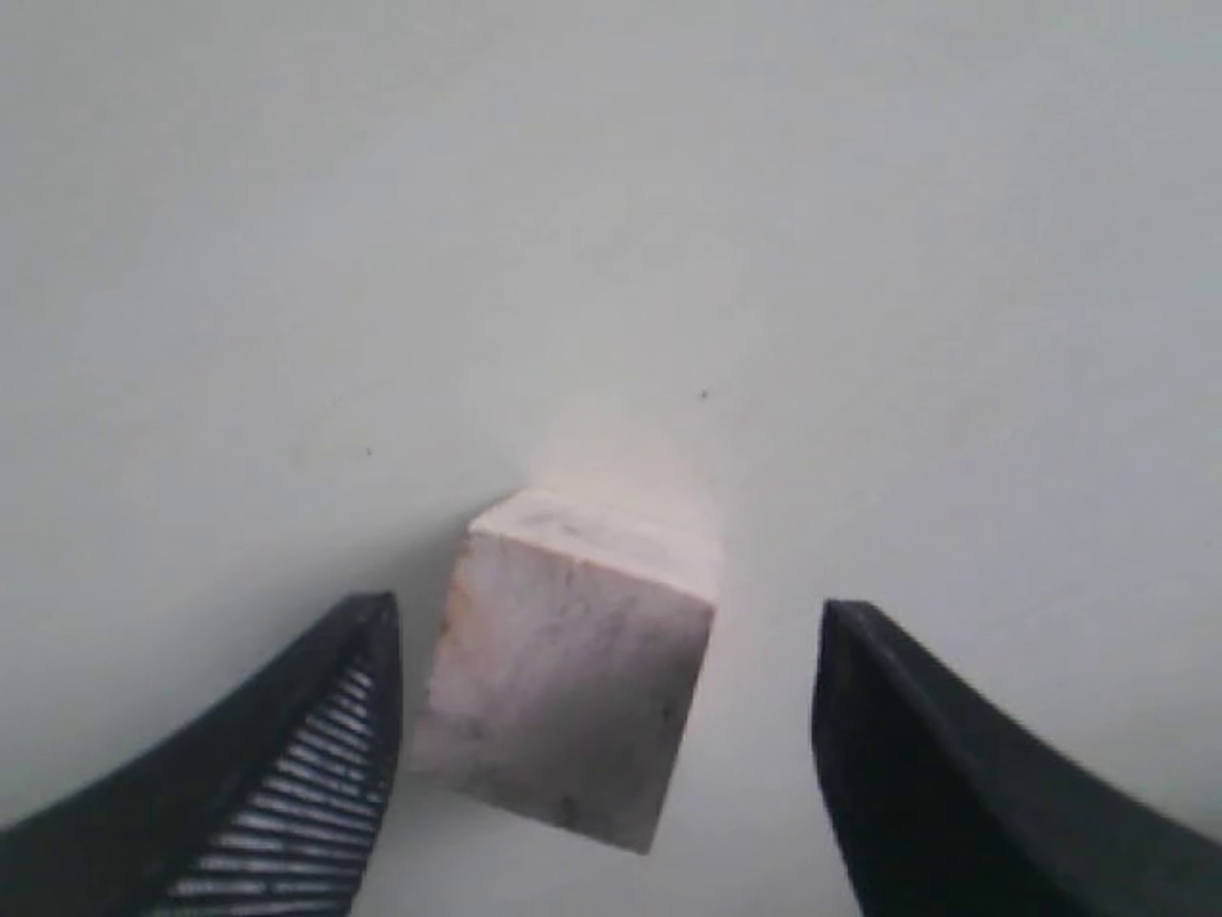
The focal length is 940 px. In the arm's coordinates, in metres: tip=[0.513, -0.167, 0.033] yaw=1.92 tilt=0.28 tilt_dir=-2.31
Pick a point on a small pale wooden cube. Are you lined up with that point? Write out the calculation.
Small pale wooden cube: at (579, 612)
Going straight down, the gripper lands at: (628, 639)
Error right in the image ≈ -0.007 m
Error up in the image ≈ 0.004 m
Image right, in the arm's axes = (cos(yaw), sin(yaw)) = (cos(1.92), sin(1.92)) = (-0.342, 0.940)
Image up, in the arm's axes = (-sin(yaw), cos(yaw)) = (-0.940, -0.342)
Move = error right × image right + error up × image up = -0.007 × (-0.342, 0.940) + 0.004 × (-0.940, -0.342) = (-0.001, -0.008) m
New position = tip + move = (0.513, -0.167) + (-0.001, -0.008) = (0.512, -0.175) m
Length of the move = √((-0.001)² + (-0.008)²) = 0.008 m
Lined up (within 0.02 m)? 0.008 < 0.02, so yes
